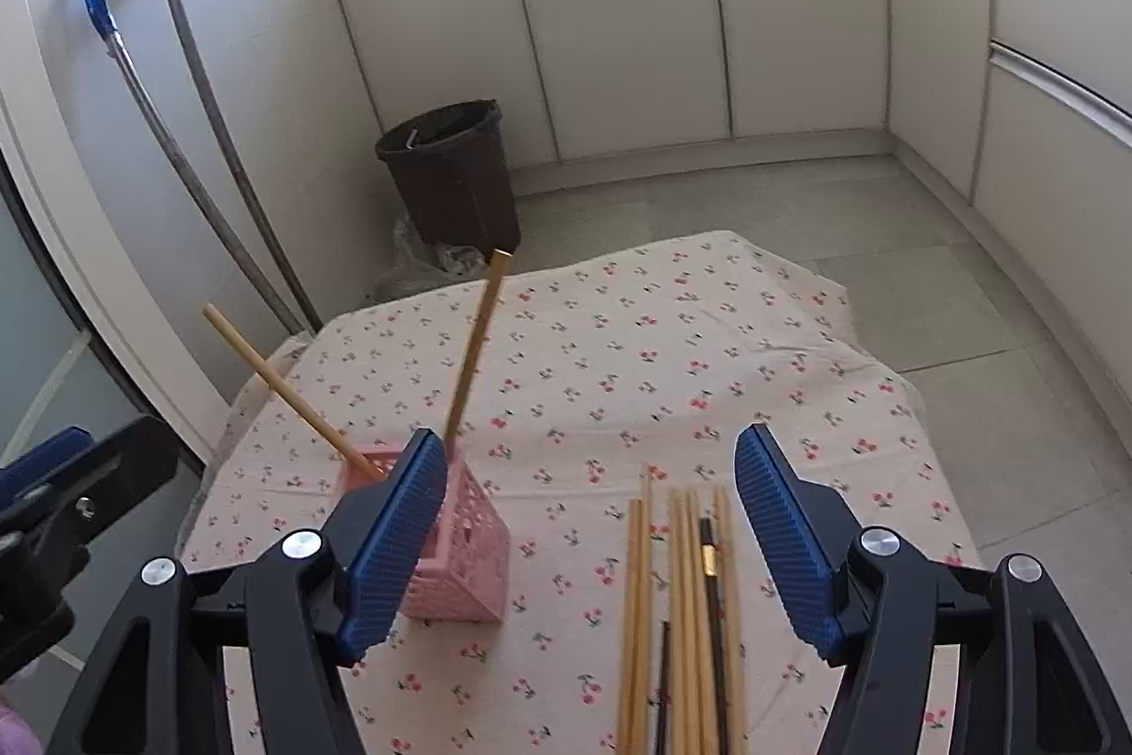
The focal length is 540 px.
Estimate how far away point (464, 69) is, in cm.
106.0
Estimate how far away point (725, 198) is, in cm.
113.0
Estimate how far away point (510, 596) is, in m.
0.294
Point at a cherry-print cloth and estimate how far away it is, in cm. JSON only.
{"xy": [637, 359], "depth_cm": 42.9}
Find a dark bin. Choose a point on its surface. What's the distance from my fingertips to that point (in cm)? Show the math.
Where the fingertips would meet: at (596, 451), depth: about 12.9 cm
Dark bin: at (445, 159), depth: about 89.9 cm
Ahead = object depth - fingertip depth = 89.9 - 12.9 = 77.0 cm
Right of the fingertips: about -26.2 cm
Down from the fingertips: about -29.1 cm
Straight-line distance = sqrt(ahead^2 + right^2 + down^2) = sqrt(77.0^2 + (-26.2)^2 + (-29.1)^2) = 86.4 cm
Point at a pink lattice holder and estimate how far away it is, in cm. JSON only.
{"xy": [459, 578], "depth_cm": 23.9}
